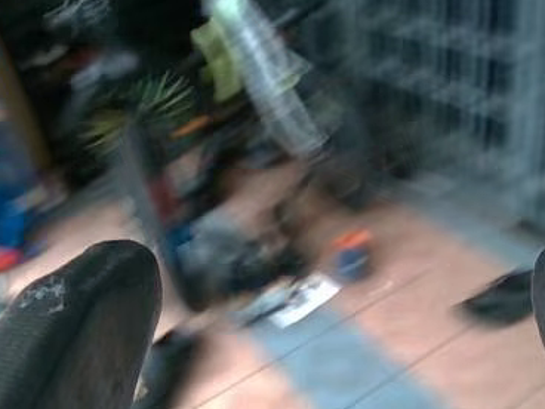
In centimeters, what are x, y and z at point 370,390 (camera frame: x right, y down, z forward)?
(17.2, 32.5, 102.6)

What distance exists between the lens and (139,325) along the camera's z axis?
3.53 inches

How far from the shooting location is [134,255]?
0.279 ft

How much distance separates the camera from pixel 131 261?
0.274 ft

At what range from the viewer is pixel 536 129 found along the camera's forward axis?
1184 millimetres

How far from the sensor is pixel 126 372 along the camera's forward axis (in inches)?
3.35

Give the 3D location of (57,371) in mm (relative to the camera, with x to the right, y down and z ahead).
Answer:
(-23, 18, 66)

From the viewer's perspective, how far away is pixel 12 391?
61 mm

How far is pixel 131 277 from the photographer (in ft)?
0.272

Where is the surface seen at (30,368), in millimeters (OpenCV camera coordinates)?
(-25, 17, 64)

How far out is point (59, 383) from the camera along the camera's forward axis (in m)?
0.066

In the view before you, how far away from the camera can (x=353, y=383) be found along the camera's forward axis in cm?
104.4
